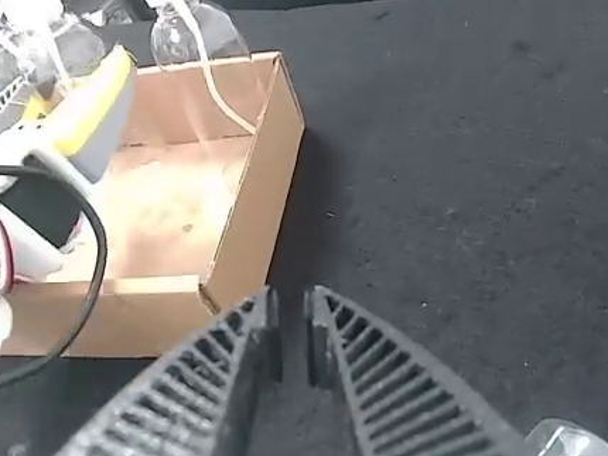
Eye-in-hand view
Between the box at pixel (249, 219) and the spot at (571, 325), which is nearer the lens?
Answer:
The spot at (571, 325) is closer.
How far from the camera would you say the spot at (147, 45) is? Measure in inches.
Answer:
19.3 inches or so.
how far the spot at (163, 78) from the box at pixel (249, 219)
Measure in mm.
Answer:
Roughly 108 millimeters.
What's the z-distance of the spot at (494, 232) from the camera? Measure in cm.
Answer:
About 27.9 centimeters from the camera.
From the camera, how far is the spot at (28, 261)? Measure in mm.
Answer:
About 247 millimeters from the camera.
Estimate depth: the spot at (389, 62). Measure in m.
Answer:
Maybe 0.391 meters.
